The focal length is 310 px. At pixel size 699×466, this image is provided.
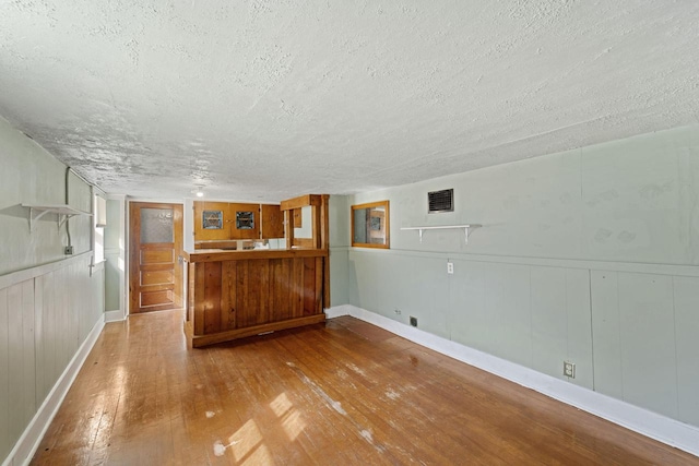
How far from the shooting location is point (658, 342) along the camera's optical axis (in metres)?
2.07

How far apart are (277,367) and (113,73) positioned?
9.41 ft

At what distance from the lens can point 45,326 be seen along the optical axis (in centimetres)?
231

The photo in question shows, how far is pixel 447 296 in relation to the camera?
353cm

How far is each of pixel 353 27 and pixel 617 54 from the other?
99 cm

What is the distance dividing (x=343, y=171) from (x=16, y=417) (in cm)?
295

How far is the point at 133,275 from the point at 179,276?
69cm

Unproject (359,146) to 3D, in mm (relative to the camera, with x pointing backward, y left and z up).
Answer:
(-2354, -79, 660)

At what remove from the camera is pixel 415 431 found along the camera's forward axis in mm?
2172

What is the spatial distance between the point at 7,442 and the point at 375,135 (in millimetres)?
2765

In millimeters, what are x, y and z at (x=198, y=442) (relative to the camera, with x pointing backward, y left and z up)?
(-2061, 1013, -1404)

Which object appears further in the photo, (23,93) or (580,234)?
(580,234)

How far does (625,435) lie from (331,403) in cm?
207

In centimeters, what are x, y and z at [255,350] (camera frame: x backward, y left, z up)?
(-371, 114, -142)

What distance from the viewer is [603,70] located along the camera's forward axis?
125 cm

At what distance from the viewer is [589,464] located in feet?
6.08

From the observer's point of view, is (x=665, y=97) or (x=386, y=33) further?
(x=665, y=97)

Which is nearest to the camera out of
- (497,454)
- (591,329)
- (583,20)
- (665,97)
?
(583,20)

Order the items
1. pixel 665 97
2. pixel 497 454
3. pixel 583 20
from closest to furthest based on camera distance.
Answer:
pixel 583 20, pixel 665 97, pixel 497 454

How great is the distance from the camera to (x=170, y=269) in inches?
219

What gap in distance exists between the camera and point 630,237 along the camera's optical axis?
2.17 metres

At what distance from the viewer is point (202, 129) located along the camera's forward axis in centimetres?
191

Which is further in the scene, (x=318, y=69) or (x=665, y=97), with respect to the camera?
(x=665, y=97)
